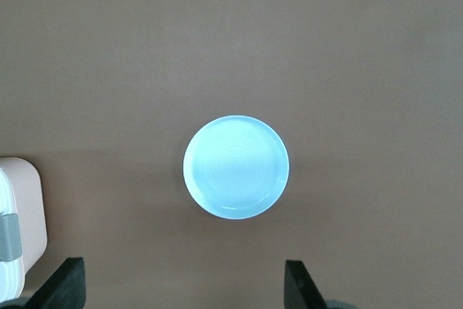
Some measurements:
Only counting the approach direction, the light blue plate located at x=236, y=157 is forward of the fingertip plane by 0.44 m.
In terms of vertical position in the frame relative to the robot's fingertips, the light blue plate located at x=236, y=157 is further up.
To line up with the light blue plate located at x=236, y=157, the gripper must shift right.
